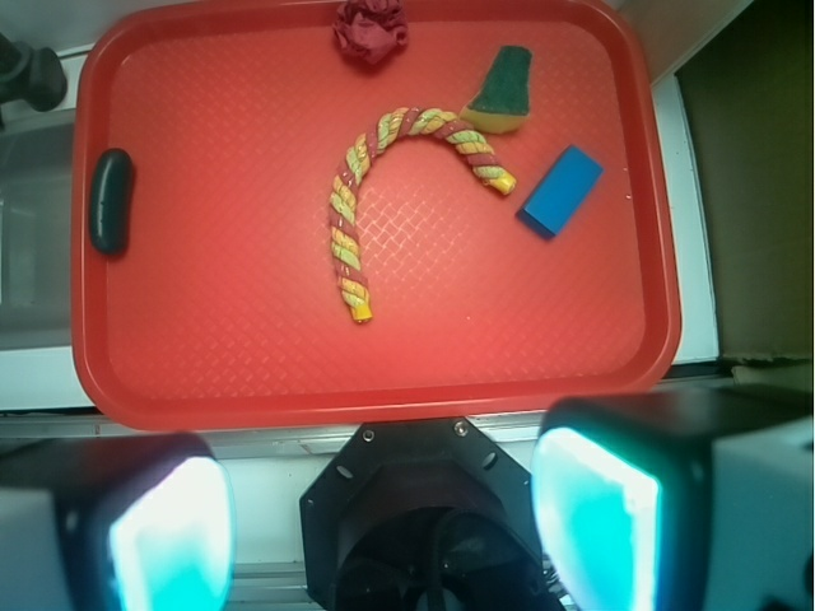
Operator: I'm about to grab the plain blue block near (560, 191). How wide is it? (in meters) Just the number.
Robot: 0.031
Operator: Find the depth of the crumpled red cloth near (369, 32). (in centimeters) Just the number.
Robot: 26.8
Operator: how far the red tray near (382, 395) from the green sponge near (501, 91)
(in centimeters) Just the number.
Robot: 21.6
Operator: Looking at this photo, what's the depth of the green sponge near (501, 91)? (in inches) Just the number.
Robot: 10.7
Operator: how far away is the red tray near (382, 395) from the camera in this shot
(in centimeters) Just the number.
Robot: 27.9
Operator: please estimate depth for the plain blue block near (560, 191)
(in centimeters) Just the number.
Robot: 28.1
